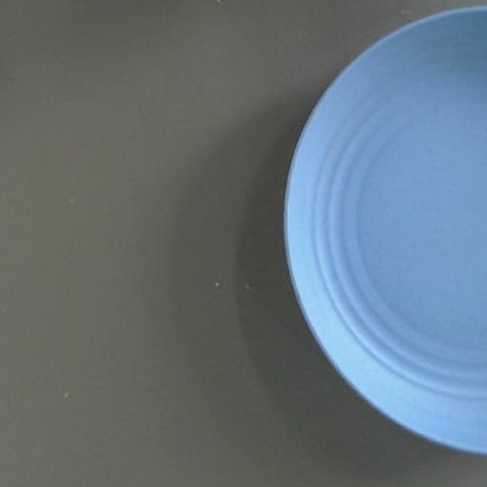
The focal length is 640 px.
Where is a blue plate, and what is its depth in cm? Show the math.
Location: (462, 227)
Opposite edges: (448, 11), (448, 446)
Apparent span = 446 − 11 = 435 px
Real span ≈ 21.2 cm
Distance from the camera = focal length × real span ÷ apparent span = 640 × 21.2 ÷ 435 = 31.2 cm
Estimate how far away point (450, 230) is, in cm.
33.4
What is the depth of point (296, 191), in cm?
32.5
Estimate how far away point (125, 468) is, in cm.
31.8
